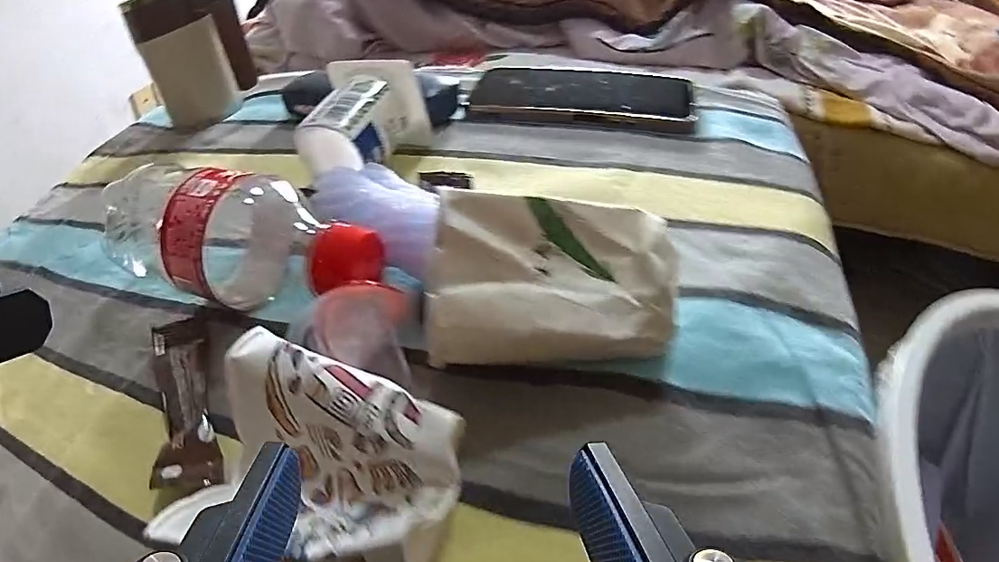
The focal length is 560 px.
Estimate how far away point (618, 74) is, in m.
0.365
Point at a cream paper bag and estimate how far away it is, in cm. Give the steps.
Location: (531, 278)
Opposite edges: (545, 361), (559, 199)
Apparent size = √((559 − 545)² + (361 − 199)²) = 163 px
Real size ≈ 5.2 cm
Distance from the camera = focal length × real size / apparent size = 560 × 5.2 / 163 = 17.9 cm
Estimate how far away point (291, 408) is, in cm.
15.8
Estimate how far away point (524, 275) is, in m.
0.172
